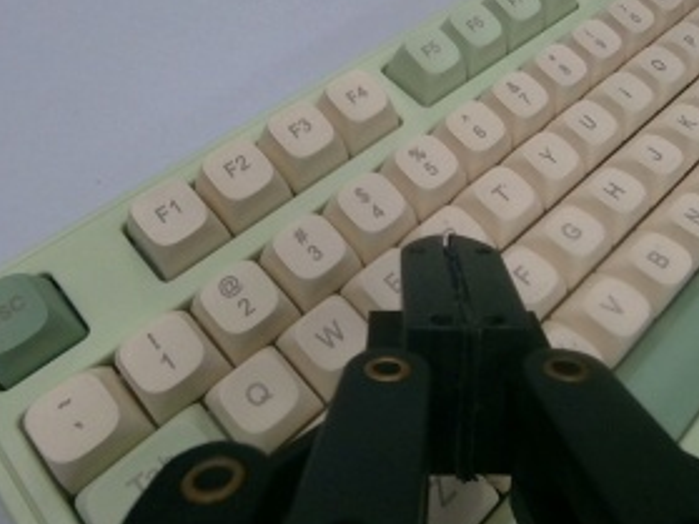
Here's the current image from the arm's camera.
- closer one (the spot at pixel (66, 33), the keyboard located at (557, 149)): the keyboard located at (557, 149)
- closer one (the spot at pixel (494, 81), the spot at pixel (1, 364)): the spot at pixel (1, 364)
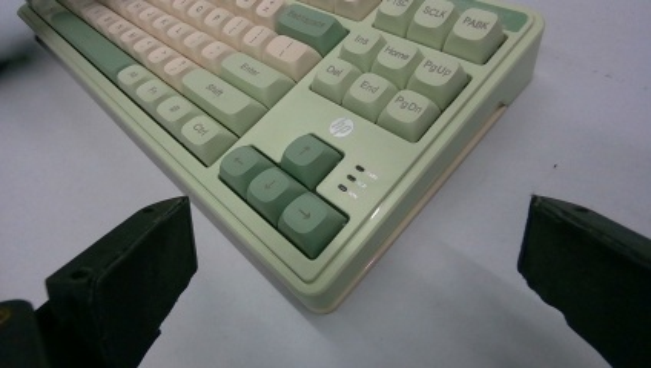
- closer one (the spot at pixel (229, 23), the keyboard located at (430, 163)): the keyboard located at (430, 163)
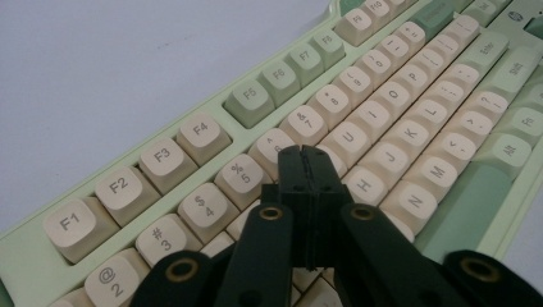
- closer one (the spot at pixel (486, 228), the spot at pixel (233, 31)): the spot at pixel (486, 228)
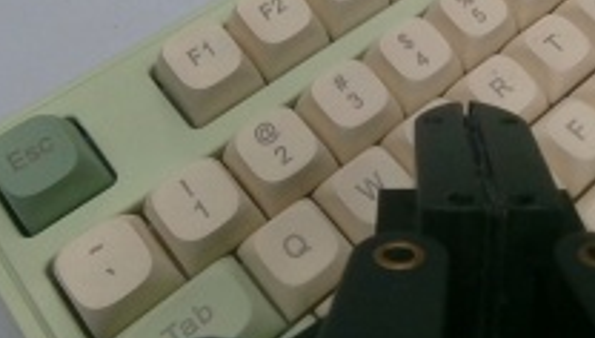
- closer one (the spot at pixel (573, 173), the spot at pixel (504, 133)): the spot at pixel (504, 133)
